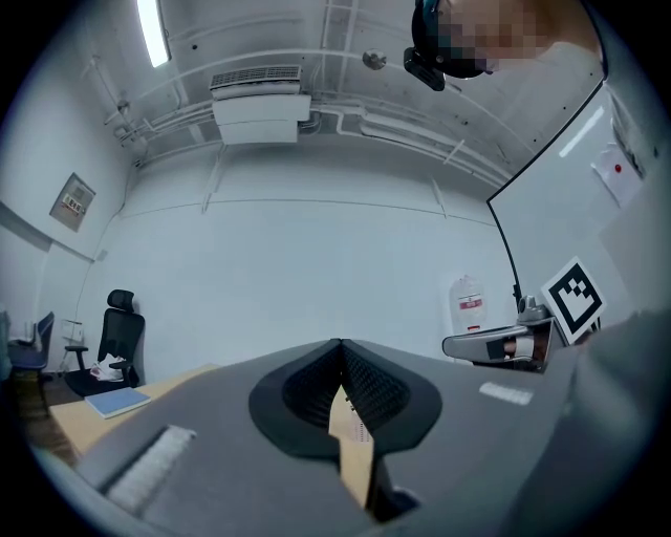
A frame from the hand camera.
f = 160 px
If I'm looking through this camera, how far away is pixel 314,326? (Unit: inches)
approx. 40.1 in
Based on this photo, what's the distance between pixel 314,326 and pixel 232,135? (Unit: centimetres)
approx. 194.8 cm
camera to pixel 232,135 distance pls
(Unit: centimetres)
approx. 115.0 cm
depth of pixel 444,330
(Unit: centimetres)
approx. 114.9 cm
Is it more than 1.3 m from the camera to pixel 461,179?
yes
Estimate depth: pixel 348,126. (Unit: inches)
approx. 51.5 in
